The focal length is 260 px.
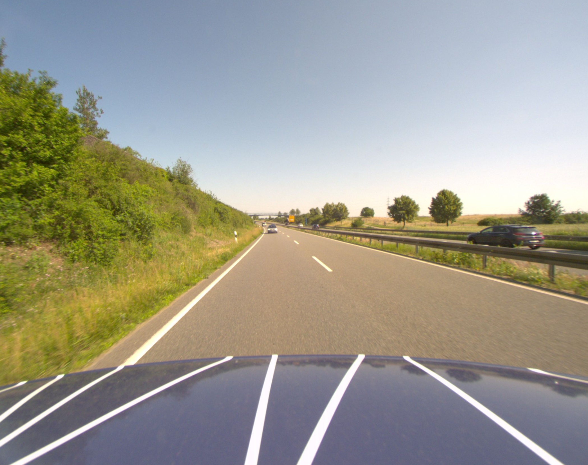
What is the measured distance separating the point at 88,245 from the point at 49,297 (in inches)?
148

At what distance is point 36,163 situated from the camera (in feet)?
22.8

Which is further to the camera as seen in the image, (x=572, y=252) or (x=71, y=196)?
(x=572, y=252)

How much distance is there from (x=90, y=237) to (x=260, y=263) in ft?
20.8

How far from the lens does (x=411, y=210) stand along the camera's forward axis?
57.4 metres

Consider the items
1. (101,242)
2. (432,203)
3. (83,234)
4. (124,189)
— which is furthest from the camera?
(432,203)

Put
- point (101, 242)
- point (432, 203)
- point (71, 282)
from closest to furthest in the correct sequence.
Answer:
1. point (71, 282)
2. point (101, 242)
3. point (432, 203)

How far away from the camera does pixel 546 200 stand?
6400 cm

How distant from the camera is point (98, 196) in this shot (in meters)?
9.04

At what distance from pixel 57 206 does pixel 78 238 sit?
114cm

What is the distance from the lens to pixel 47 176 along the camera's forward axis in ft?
21.6

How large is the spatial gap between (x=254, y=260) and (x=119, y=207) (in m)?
6.16

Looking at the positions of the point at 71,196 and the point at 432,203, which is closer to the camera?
the point at 71,196

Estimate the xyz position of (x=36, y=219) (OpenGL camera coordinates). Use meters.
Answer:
(-7.23, 0.36, -6.62)

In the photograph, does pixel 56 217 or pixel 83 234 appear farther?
pixel 83 234

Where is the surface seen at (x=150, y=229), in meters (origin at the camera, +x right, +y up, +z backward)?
(-6.44, 0.14, -10.95)

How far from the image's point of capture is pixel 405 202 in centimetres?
5832

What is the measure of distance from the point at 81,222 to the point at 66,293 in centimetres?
238

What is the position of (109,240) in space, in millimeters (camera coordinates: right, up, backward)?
(-5998, -278, -7850)

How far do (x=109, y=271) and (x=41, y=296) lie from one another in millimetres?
2622

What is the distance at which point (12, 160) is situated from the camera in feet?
20.2

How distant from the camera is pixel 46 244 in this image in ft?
22.4

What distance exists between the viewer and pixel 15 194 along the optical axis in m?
5.97
